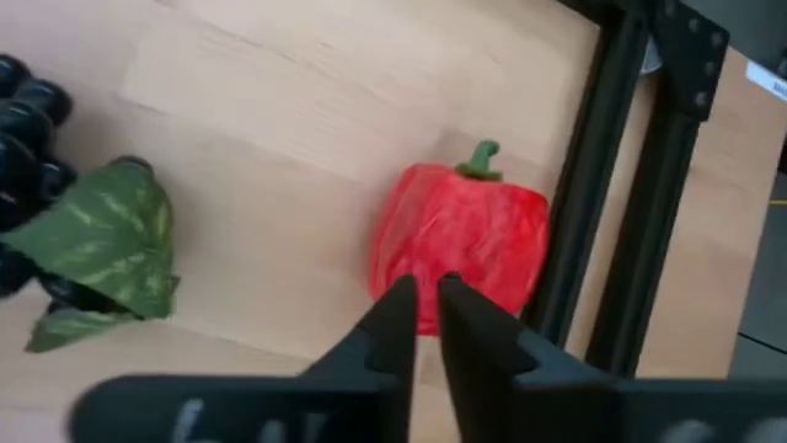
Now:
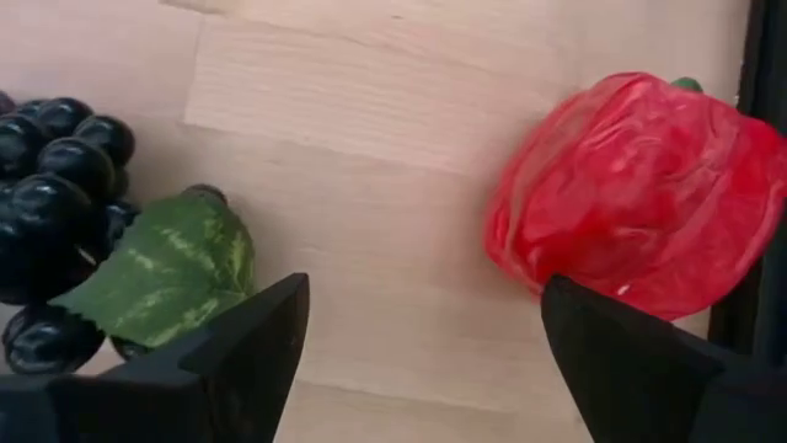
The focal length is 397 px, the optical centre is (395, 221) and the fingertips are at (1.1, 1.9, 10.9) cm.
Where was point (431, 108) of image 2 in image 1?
[339, 124]
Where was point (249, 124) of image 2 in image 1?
[181, 109]
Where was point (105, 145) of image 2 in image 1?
[46, 109]
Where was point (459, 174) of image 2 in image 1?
[355, 181]
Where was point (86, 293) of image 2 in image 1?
[29, 236]
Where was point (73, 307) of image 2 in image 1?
[15, 245]
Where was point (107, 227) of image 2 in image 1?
[41, 179]
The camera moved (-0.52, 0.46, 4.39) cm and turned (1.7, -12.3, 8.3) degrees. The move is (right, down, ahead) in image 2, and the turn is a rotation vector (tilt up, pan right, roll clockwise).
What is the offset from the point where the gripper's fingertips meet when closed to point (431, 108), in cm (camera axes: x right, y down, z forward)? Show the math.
Match in image 1: (339, 124)
Lens distortion: small
With the camera's turn undone = (339, 124) rotated by (-1.7, 12.3, -8.3) degrees = (412, 140)
Parallax in y = 140 - 108 = 32 px
Pixels from centre = 140 - 221 = -81 px
Depth = (focal length × move down - pixels from centre × move ahead) / parallax = (397 × 0.46 - (-81) × 4.39) / 32 = (182.62 - (-355.59)) / 32 = 538.21 / 32 = 16.8 cm
Right of the camera = (x - centre x) × depth / focal length = (431 - 395) × 16.8 / 397 = 1.5 cm
Down from the camera = (y - centre y) × depth / focal length = (108 - 221) × 16.8 / 397 = -4.8 cm
From the fingertips = (right, down, depth) - fingertips = (1.5, -4.8, 16.8) - (1.1, 1.9, 10.9) = (0.4, -6.7, 5.9) cm
Between the fingers? no
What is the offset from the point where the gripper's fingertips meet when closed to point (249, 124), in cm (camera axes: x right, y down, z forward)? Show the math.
Match in image 1: (181, 109)
Lens distortion: small
With the camera's turn undone = (181, 109) rotated by (-1.7, 12.3, -8.3) degrees = (270, 154)
Parallax in y = 154 - 124 = 30 px
Pixels from centre = 154 - 221 = -67 px
Depth = (focal length × move down - pixels from centre × move ahead) / parallax = (397 × 0.46 - (-67) × 4.39) / 30 = (182.62 - (-294.13)) / 30 = 476.75 / 30 = 15.9 cm
Right of the camera = (x - centre x) × depth / focal length = (249 - 395) × 15.9 / 397 = -5.8 cm
Down from the camera = (y - centre y) × depth / focal length = (124 - 221) × 15.9 / 397 = -3.9 cm
From the fingertips = (right, down, depth) - fingertips = (-5.8, -3.9, 15.9) - (1.1, 1.9, 10.9) = (-6.9, -5.8, 5.0) cm
Between the fingers? no
